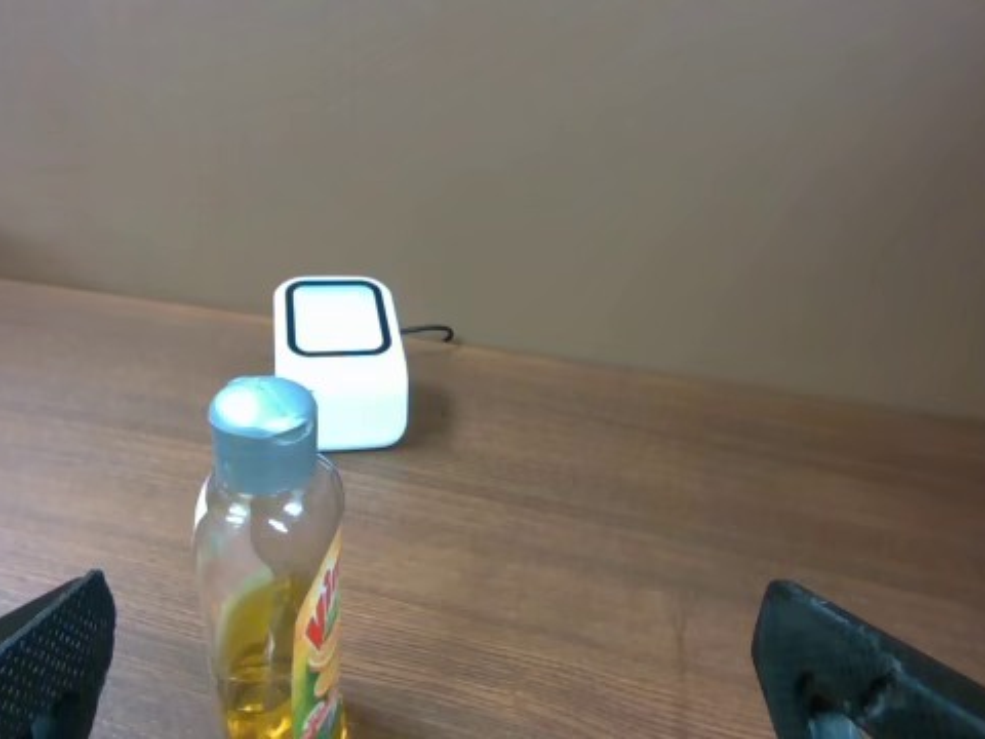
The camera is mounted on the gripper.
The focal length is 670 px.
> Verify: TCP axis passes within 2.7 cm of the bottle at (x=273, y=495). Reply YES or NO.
NO
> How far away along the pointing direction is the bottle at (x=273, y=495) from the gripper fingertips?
8.9 cm in the pointing direction.
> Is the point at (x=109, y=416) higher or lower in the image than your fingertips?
In the image, the point at (x=109, y=416) appears higher than the fingertips.
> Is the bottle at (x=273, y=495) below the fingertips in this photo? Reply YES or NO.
NO.
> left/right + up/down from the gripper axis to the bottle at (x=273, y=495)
Shift 4.7 cm to the left and 4.3 cm down.
